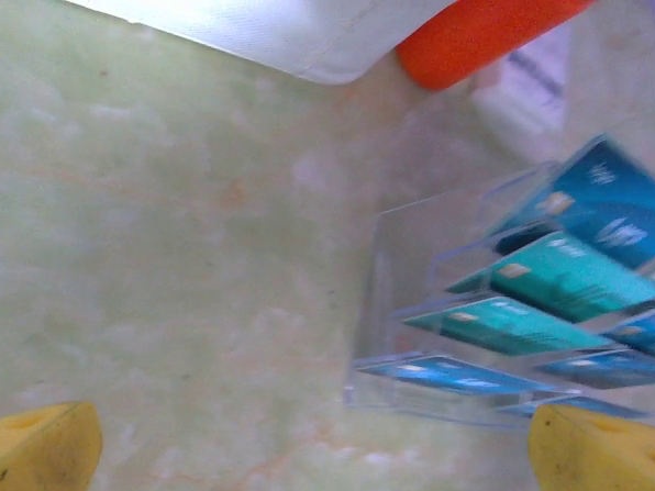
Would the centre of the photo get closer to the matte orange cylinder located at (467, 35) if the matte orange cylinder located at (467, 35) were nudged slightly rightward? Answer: no
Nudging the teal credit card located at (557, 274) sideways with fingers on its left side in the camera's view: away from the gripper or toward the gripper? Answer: away from the gripper
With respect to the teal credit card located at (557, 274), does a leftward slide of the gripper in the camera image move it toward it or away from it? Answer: away from it
